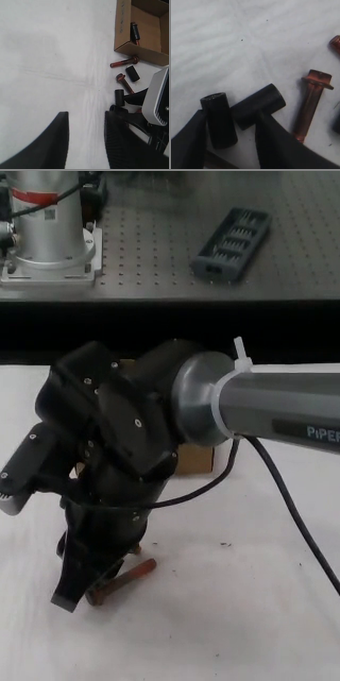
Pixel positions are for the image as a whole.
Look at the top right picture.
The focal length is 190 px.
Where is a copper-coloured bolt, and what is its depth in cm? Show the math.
Position in the image: (312, 102)
Endpoints: (292, 130), (323, 72)
Apparent size = √((323 - 292)² + (130 - 72)²) = 66 px
True size ≈ 4.8 cm
Depth = focal length · true size / apparent size = 190 · 4.8 / 66 = 13.8 cm
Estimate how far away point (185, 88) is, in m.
0.14
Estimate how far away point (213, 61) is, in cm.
13.8
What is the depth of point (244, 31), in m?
0.14
